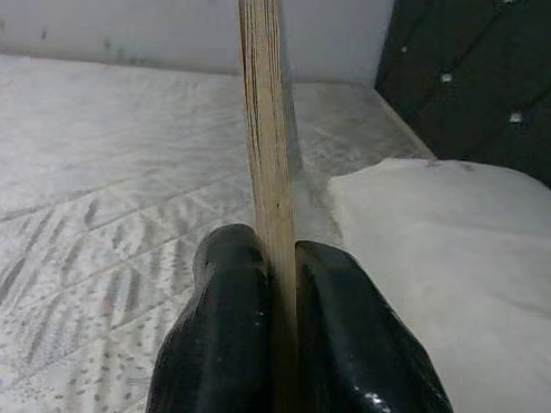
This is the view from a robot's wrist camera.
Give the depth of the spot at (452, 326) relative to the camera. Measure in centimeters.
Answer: roughly 47.2 centimeters
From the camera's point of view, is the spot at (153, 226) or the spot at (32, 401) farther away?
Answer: the spot at (153, 226)
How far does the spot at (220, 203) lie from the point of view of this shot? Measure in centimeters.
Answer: roughly 81.1 centimeters
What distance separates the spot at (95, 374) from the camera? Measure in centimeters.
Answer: roughly 47.9 centimeters
